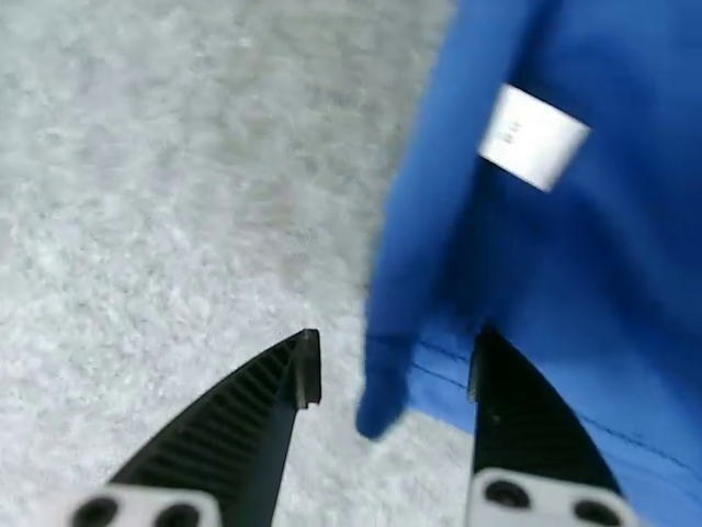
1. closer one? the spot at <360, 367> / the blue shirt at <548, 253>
the blue shirt at <548, 253>
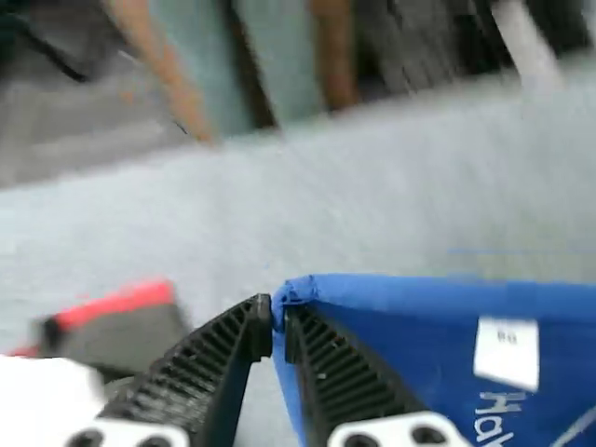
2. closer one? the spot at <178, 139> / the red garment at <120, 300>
the red garment at <120, 300>
